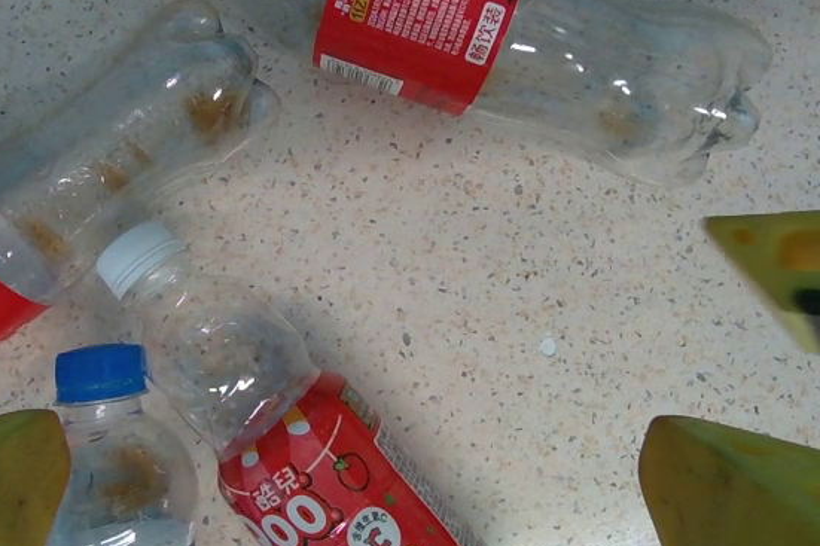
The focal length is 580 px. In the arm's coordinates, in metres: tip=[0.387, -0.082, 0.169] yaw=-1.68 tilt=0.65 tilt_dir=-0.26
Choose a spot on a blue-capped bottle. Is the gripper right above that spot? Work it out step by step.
Blue-capped bottle: at (124, 530)
Where the gripper would land: (318, 384)
Offset right in the image ≈ -0.061 m
Offset up in the image ≈ -0.045 m
Image right, in the arm's axes = (cos(yaw), sin(yaw)) = (cos(-1.68), sin(-1.68)) = (-0.109, -0.994)
Image up, in the arm's axes = (-sin(yaw), cos(yaw)) = (0.994, -0.109)
Move = offset right * image right + offset up * image up = -0.061 * (-0.109, -0.994) + (-0.045) * (0.994, -0.109) = (-0.038, 0.066) m
Target = tip + move = (0.387, -0.082) + (-0.038, 0.066) = (0.349, -0.016) m
Distance to move = sqrt((-0.038)^2 + 0.066^2) = 0.076 m
Lined up (within 0.02 m)? 0.076 >= 0.02, so no
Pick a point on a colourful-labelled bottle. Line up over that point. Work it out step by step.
Colourful-labelled bottle: at (319, 479)
Where the gripper would land: (318, 384)
Offset right in the image ≈ 0.000 m
Offset up in the image ≈ -0.028 m
Image right, in the arm's axes = (cos(yaw), sin(yaw)) = (cos(-1.68), sin(-1.68)) = (-0.109, -0.994)
Image up, in the arm's axes = (-sin(yaw), cos(yaw)) = (0.994, -0.109)
Move = offset right * image right + offset up * image up = 0.000 * (-0.109, -0.994) + (-0.028) * (0.994, -0.109) = (-0.028, 0.003) m
Target = tip + move = (0.387, -0.082) + (-0.028, 0.003) = (0.359, -0.079) m
Distance to move = sqrt((-0.028)^2 + 0.003^2) = 0.028 m
Lined up before moving (within 0.02 m)? 0.028 >= 0.02, so no
